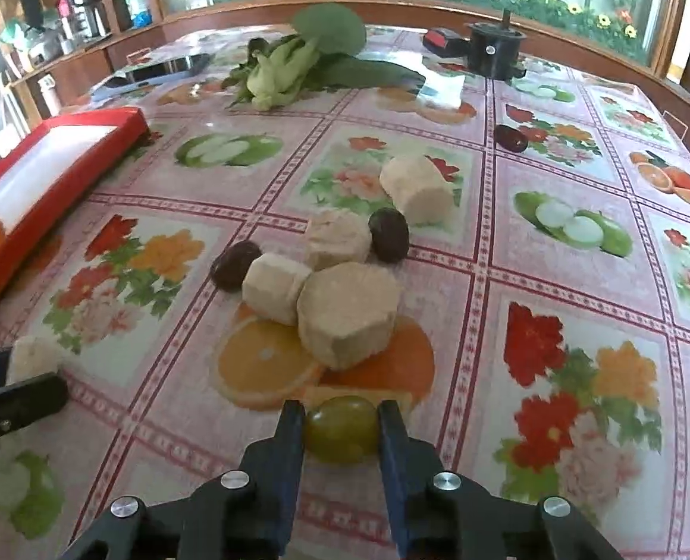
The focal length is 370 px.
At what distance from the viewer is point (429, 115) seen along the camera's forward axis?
0.269m

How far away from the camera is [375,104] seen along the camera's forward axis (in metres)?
0.279

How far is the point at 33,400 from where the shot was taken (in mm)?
102

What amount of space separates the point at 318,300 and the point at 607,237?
0.606 ft

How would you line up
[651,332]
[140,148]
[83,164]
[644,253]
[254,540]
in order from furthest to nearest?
[140,148]
[83,164]
[644,253]
[651,332]
[254,540]

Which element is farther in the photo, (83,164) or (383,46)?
(383,46)

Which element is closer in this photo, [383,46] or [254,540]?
[254,540]

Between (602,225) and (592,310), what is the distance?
3.01 inches

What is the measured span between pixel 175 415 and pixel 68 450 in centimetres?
5.8

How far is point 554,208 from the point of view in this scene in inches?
7.86

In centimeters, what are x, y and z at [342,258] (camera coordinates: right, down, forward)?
(-0.1, -0.9, 15.2)

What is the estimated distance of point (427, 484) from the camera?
7.1 centimetres

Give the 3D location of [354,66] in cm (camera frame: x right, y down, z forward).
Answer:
(1.0, -20.9, 31.4)

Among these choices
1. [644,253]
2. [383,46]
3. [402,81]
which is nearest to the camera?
[644,253]

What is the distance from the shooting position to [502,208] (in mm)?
198

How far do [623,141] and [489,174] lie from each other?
0.650 feet

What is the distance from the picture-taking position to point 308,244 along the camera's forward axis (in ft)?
0.507

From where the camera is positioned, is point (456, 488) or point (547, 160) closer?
point (456, 488)

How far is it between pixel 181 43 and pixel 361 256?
0.605 m

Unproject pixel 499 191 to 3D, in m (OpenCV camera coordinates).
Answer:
(0.096, -0.057, 0.208)

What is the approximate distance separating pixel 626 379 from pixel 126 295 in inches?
9.76

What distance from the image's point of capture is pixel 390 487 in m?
0.080

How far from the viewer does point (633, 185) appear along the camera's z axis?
0.219m
